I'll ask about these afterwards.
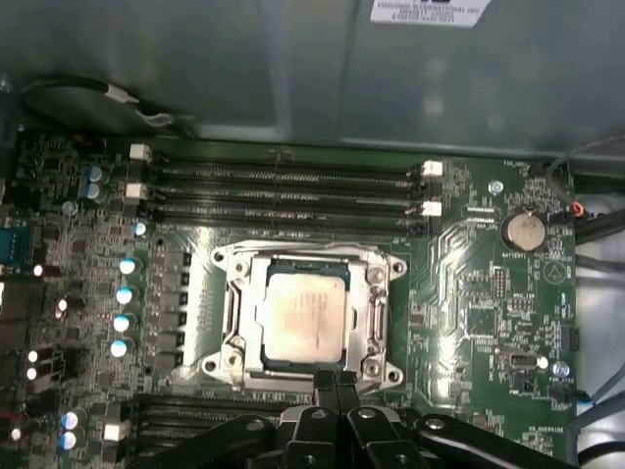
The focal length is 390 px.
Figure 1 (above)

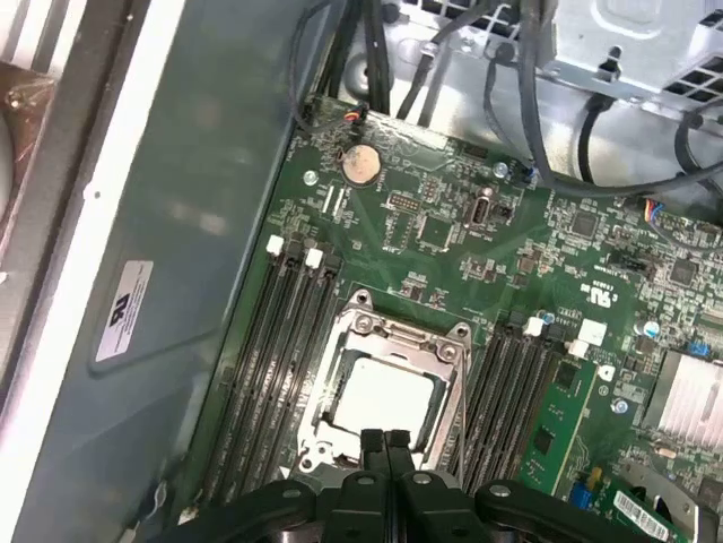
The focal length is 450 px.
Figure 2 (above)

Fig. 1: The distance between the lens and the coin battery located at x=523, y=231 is 20.3 cm.
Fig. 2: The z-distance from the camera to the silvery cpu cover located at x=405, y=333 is 23.3 cm.
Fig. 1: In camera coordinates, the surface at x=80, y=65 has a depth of 14.8 cm.
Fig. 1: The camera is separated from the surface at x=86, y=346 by 19.7 cm.
